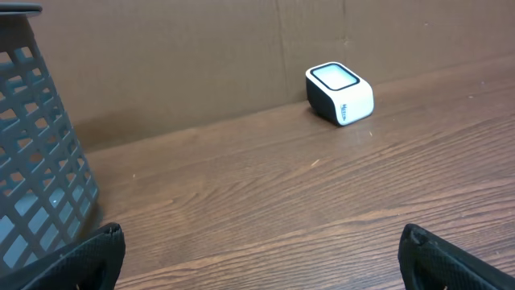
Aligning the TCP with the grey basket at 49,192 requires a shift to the left.
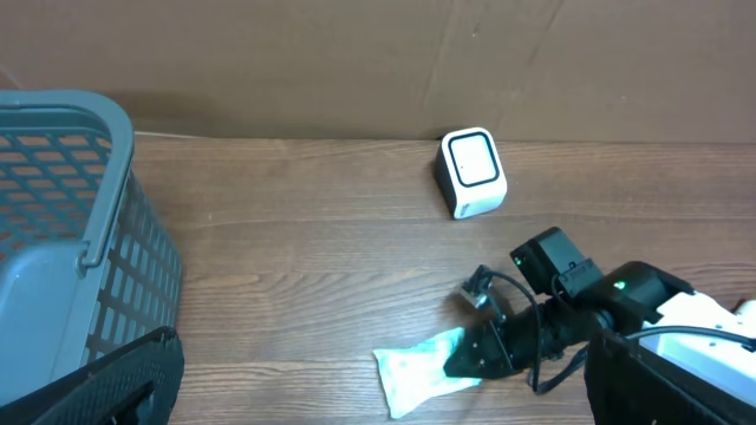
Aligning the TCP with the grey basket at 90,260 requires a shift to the left.
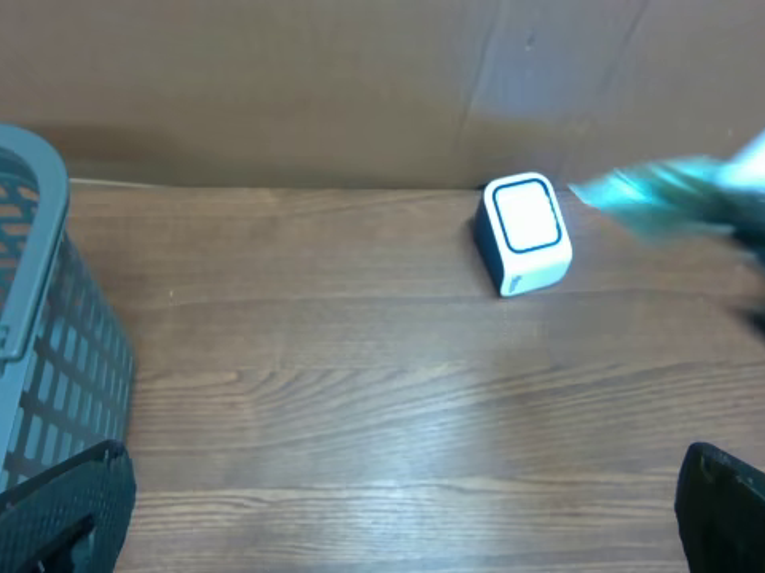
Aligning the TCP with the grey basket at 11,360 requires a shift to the left.
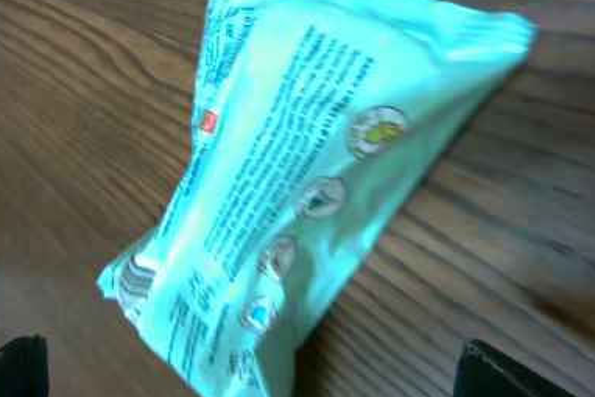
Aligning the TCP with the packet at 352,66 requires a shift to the right.
